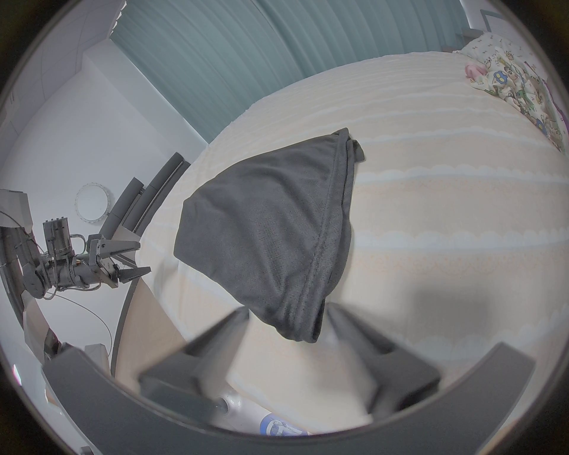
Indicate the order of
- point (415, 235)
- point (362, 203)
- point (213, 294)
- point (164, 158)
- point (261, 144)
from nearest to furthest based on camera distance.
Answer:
point (415, 235)
point (362, 203)
point (213, 294)
point (261, 144)
point (164, 158)

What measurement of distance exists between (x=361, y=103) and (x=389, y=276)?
13.27 inches

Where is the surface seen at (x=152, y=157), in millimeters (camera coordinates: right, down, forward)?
(-1699, -911, 1499)

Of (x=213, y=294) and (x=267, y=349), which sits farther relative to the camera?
(x=213, y=294)

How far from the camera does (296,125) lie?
314 millimetres

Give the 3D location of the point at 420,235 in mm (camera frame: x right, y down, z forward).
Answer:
(104, 6, 94)

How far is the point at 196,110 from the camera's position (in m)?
1.560

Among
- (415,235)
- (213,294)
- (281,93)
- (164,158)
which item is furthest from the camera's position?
(164,158)

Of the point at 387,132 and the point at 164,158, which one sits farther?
the point at 164,158

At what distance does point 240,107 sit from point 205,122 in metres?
0.622

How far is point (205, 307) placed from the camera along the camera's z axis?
0.159 m

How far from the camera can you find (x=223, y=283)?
15.3 centimetres

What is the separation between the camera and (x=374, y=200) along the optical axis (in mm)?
130

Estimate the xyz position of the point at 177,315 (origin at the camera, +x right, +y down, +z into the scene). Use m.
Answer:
(-0.158, 0.130, 0.181)

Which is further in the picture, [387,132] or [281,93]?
[281,93]

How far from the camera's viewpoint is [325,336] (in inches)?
3.62

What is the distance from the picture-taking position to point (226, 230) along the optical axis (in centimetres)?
18.4

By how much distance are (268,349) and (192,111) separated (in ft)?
8.340

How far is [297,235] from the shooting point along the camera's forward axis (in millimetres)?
131

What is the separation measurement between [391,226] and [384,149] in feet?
0.356

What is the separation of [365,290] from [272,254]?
0.263 feet

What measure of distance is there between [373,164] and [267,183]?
12.9cm

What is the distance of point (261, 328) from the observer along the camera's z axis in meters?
0.116
